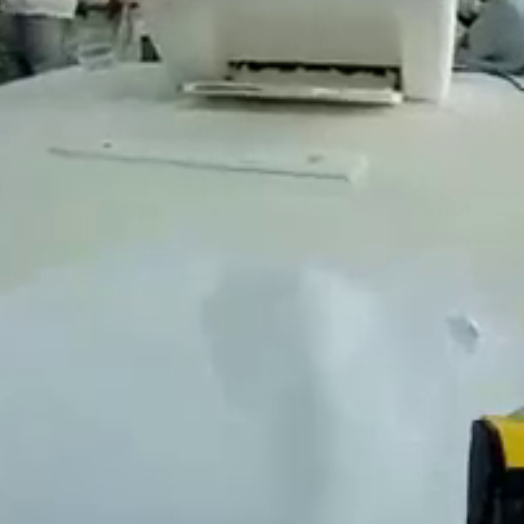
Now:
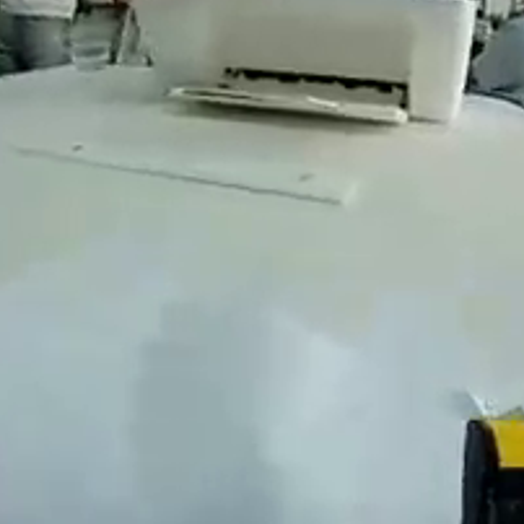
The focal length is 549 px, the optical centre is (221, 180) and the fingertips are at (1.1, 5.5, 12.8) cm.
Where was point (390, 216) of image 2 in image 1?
[392, 197]
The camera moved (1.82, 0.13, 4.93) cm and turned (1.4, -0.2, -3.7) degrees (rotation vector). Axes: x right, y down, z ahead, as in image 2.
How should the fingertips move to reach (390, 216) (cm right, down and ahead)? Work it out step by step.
Match in image 1: (392, 197)
Lens distortion: small
Without the rotation = (392, 197) rotated by (-1.4, 0.2, 3.7) degrees = (392, 222)
Parallax in y = 222 - 216 = 6 px, too small to triangulate
Depth ≈ 32.3 cm
Right of the camera ≈ 10.3 cm
Down from the camera ≈ 2.2 cm
From the fingertips = (right, down, depth) - fingertips = (10.3, 2.2, 32.3) - (1.1, 5.5, 12.8) = (9.2, -3.3, 19.5) cm
Between the fingers? no
